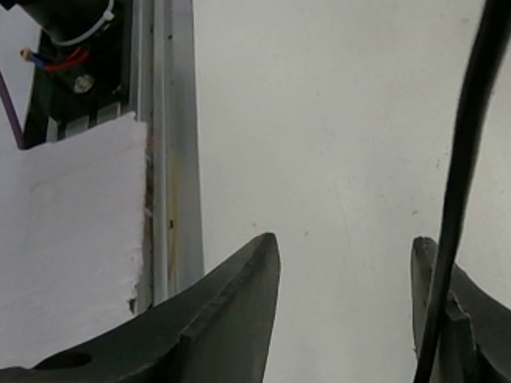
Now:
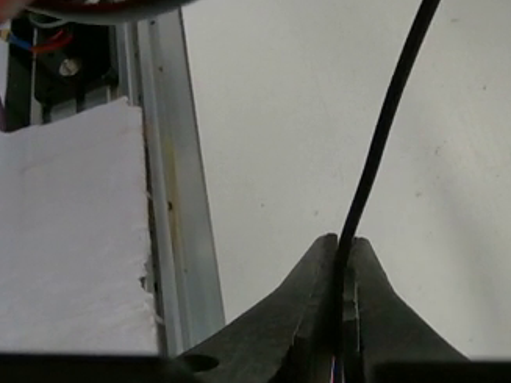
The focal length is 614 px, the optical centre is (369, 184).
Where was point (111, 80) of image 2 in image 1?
[121, 96]
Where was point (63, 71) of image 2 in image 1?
[77, 88]
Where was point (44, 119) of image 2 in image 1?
[59, 136]
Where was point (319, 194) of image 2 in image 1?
[311, 213]
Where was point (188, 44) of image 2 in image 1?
[196, 57]
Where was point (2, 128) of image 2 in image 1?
[19, 146]
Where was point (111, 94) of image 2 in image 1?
[121, 110]
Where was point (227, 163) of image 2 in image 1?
[223, 179]
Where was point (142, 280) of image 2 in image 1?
[132, 302]
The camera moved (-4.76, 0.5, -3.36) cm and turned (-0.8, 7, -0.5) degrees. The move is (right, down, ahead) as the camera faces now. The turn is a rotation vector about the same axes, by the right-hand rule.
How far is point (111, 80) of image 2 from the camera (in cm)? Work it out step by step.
Match in image 1: (121, 96)
Lens distortion: small
Without the rotation = (121, 96) rotated by (0.8, -7, 0.5) degrees = (29, 79)
Shift in x = 29 - 111 = -82 px
Pixels from centre = 29 - 369 = -340 px
Depth = (focal length · move right - pixels from centre · move ahead) / shift = (614 · (-4.76) - (-340) · (-3.36)) / (-82) = (-2922.64 - 1142.4) / (-82) = -4065.04 / (-82) = 49.6 cm
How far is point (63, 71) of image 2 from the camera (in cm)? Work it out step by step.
Match in image 1: (77, 88)
Lens distortion: small
Without the rotation = (77, 88) rotated by (0.8, -7, 0.5) degrees = (-21, 69)
Shift in x = -21 - 63 = -84 px
Pixels from centre = -21 - 369 = -390 px
Depth = (focal length · move right - pixels from centre · move ahead) / shift = (614 · (-4.76) - (-390) · (-3.36)) / (-84) = (-2922.64 - 1310.4) / (-84) = -4233.04 / (-84) = 50.4 cm
